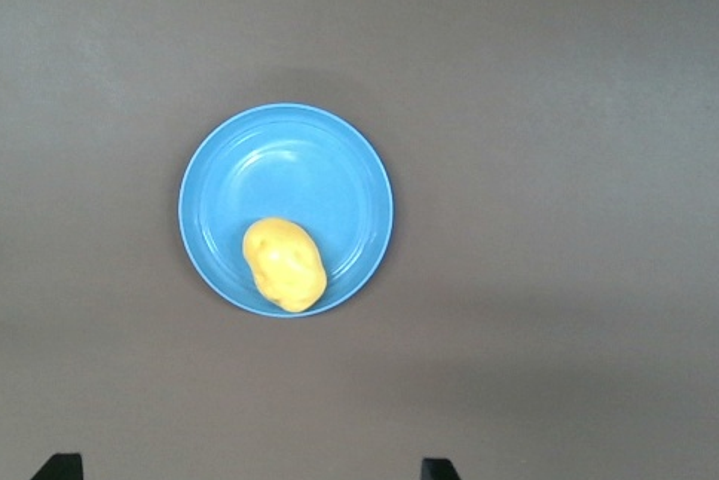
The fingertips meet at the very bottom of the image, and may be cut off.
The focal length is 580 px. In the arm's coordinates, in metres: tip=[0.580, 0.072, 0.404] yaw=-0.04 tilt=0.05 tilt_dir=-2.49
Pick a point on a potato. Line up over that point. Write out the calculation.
Potato: at (284, 263)
Spot straight below the gripper: (295, 266)
Gap right in the picture ≈ -0.010 m
Gap up in the picture ≈ 0.003 m
Picture right, in the arm's axes = (cos(yaw), sin(yaw)) = (cos(-0.04), sin(-0.04)) = (0.999, -0.040)
Picture up, in the arm's axes = (-sin(yaw), cos(yaw)) = (0.040, 0.999)
Move = gap right · picture right + gap up · picture up = -0.010 · (0.999, -0.040) + 0.003 · (0.040, 0.999) = (-0.010, 0.003) m
Goal = tip + move = (0.580, 0.072) + (-0.010, 0.003) = (0.570, 0.075) m
Length of the move = √((-0.010)² + 0.003²) = 0.010 m
Lined up before the move (within 0.02 m)? 0.010 < 0.02, so yes
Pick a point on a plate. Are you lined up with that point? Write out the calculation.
Plate: at (291, 162)
Spot straight below the gripper: (295, 266)
Gap right in the picture ≈ -0.003 m
Gap up in the picture ≈ 0.094 m
Picture right, in the arm's axes = (cos(yaw), sin(yaw)) = (cos(-0.04), sin(-0.04)) = (0.999, -0.040)
Picture up, in the arm's axes = (-sin(yaw), cos(yaw)) = (0.040, 0.999)
Move = gap right · picture right + gap up · picture up = -0.003 · (0.999, -0.040) + 0.094 · (0.040, 0.999) = (0.001, 0.094) m
Goal = tip + move = (0.580, 0.072) + (0.001, 0.094) = (0.581, 0.166) m
Length of the move = √(0.001² + 0.094²) = 0.094 m
Lined up (within 0.02 m)? 0.094 ≥ 0.02, so no
